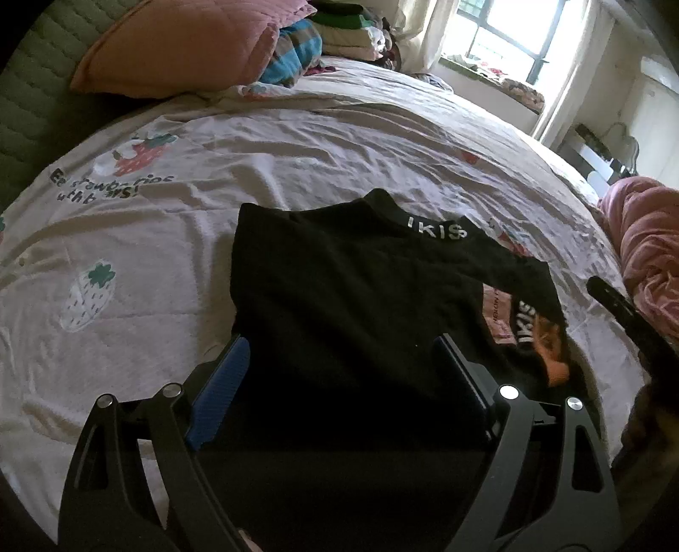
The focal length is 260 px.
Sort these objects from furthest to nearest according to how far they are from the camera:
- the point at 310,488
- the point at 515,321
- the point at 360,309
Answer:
1. the point at 515,321
2. the point at 360,309
3. the point at 310,488

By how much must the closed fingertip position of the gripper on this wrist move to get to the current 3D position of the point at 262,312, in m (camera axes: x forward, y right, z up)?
(0.037, -0.050, 0.007)

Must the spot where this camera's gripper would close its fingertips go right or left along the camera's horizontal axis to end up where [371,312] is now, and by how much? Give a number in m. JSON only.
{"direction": "right", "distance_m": 0.024}

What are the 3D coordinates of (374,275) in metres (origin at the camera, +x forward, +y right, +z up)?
(0.221, 0.030, -0.003)

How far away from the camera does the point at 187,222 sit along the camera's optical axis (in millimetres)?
224

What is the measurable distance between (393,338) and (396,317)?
1.9 cm

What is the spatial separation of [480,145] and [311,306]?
71.7cm

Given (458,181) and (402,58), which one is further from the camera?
(402,58)

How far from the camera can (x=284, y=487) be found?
0.341 feet

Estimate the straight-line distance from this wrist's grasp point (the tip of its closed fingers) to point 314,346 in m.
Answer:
0.036

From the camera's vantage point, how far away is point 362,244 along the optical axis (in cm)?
24.9

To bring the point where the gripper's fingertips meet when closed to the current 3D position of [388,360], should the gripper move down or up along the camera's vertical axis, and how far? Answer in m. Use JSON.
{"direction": "down", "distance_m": 0.024}

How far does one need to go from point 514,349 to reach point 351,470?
178 mm

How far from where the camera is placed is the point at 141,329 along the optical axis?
15.5 centimetres

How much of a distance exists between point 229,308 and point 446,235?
9.45 inches

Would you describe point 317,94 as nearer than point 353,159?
No

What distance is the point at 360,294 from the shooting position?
0.199 metres

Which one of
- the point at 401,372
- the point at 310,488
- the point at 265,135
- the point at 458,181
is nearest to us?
the point at 310,488

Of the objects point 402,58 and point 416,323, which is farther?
point 402,58

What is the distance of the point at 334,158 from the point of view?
34.6cm

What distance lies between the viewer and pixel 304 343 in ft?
0.527

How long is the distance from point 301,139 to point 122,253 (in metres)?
0.293

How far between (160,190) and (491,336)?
0.371m

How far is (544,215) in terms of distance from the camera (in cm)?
42.5

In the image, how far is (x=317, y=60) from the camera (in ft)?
2.240

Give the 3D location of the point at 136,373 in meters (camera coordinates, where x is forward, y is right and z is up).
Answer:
(0.134, -0.143, -0.072)

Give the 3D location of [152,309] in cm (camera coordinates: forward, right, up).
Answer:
(16.7, -14.7, -3.0)
